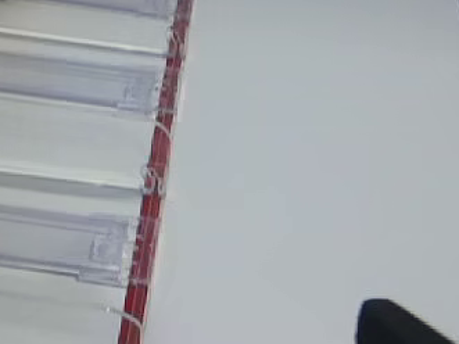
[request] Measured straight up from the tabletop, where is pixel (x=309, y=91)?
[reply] 0.0 centimetres.
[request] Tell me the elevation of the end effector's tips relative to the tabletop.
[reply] 18.0 centimetres.
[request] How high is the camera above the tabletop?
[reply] 29.1 centimetres.
